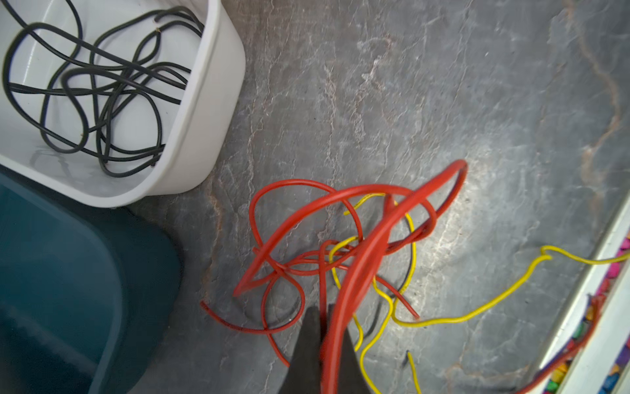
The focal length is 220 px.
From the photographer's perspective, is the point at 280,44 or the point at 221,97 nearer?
the point at 221,97

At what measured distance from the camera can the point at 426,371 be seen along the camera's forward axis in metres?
0.168

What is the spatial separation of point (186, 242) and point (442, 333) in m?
0.221

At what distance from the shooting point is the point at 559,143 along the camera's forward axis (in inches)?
6.31

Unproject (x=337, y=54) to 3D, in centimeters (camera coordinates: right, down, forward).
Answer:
(1.5, -10.8, 18.3)

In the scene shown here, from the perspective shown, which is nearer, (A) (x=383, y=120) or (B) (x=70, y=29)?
(A) (x=383, y=120)

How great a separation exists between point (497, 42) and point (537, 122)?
0.210 feet

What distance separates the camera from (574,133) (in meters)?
0.159

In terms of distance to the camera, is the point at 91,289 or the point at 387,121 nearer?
the point at 387,121

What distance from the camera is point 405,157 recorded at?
0.174 m

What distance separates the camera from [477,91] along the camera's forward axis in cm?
16.8

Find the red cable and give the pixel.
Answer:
(361,263)

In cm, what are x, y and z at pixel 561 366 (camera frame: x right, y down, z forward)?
(17.7, 11.8, 16.2)

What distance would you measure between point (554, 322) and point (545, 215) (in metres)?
0.072

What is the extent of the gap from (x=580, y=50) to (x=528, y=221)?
122mm

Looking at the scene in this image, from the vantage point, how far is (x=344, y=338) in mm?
73

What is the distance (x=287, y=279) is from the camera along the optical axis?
184 mm

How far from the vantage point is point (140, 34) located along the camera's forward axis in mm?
205
